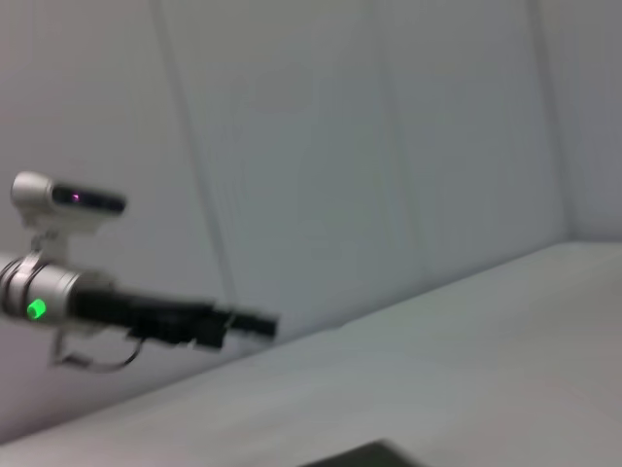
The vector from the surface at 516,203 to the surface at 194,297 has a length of 0.68 m.
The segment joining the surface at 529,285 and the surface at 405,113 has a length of 0.37 m.
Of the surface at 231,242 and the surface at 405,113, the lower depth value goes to the surface at 231,242.
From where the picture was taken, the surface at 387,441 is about 0.56 m away.
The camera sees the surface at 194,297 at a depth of 0.90 m.
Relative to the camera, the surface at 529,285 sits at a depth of 0.99 m.
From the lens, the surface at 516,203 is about 1.20 m away.
